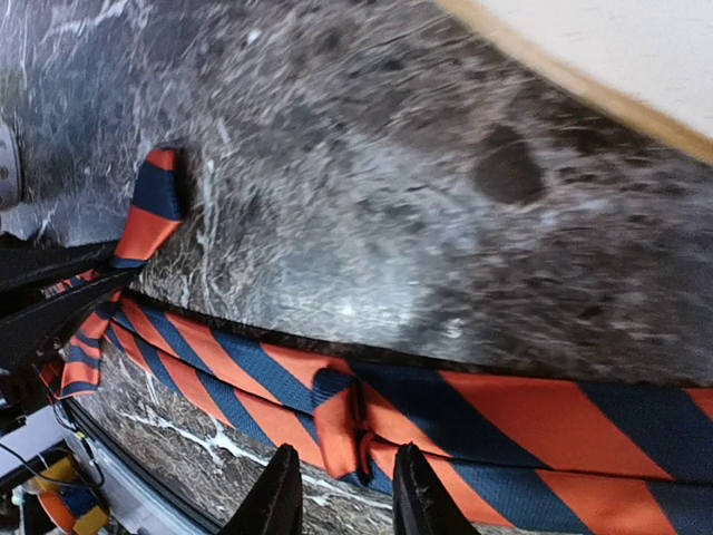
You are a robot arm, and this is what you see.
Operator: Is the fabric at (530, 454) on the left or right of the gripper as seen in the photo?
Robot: right
